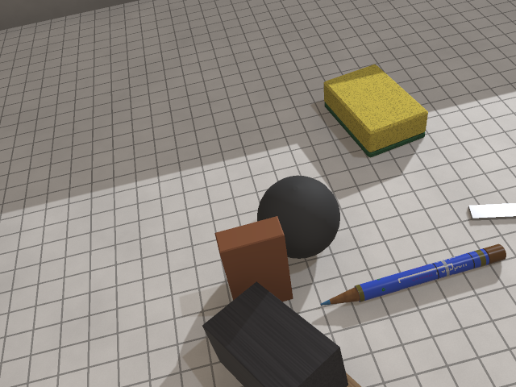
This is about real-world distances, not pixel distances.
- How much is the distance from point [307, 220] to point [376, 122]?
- 15.3 cm
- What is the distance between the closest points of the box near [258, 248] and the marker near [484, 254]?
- 2.3 cm
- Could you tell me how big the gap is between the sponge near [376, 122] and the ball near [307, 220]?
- 8.8 cm
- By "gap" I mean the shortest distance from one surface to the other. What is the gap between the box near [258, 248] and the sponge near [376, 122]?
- 15.9 cm
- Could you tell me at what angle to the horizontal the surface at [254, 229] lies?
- 0°
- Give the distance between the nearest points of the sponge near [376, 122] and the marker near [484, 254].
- 13.6 cm
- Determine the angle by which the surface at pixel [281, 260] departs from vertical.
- 0°
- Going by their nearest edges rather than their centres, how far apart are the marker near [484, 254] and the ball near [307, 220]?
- 3.5 cm
